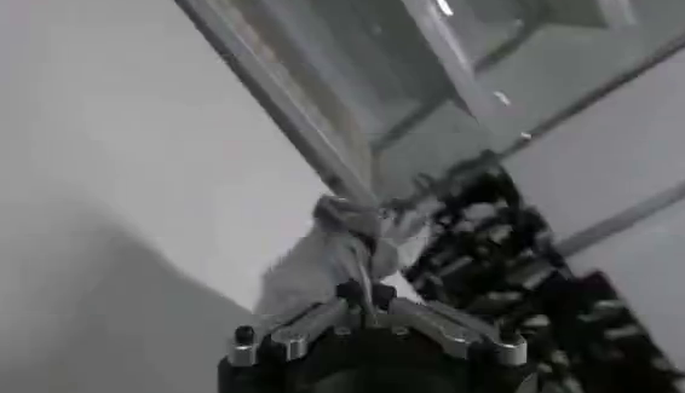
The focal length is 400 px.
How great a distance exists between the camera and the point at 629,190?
176.9cm

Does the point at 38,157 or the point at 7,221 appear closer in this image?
the point at 7,221

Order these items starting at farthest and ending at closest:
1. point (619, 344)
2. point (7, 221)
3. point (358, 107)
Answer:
point (619, 344), point (358, 107), point (7, 221)

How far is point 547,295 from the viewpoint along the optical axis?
4.831 feet

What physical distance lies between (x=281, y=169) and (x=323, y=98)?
709mm

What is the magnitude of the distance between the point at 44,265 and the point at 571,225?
2.059 metres

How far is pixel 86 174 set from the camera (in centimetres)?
27.1

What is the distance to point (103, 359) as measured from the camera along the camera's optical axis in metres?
0.217

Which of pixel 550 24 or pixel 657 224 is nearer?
pixel 550 24

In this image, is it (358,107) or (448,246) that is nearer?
(448,246)

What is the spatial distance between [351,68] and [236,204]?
0.960 m

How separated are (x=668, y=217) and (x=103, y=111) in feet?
7.447

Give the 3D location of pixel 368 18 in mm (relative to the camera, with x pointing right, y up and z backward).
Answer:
(78, 533, -1191)

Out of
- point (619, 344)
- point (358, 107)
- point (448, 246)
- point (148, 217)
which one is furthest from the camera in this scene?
point (619, 344)

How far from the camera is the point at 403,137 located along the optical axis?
1253mm

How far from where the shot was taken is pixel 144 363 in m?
0.235

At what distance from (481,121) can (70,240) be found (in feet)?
3.099

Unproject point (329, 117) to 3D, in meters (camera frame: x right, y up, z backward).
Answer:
(-0.036, 0.225, -1.144)

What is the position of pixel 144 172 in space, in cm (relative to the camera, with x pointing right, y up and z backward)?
(-16.0, 2.0, -32.1)

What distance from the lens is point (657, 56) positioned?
2.596ft

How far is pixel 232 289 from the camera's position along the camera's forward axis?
333mm

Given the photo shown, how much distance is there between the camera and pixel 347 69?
4.144 feet

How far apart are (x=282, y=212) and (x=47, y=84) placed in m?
0.258
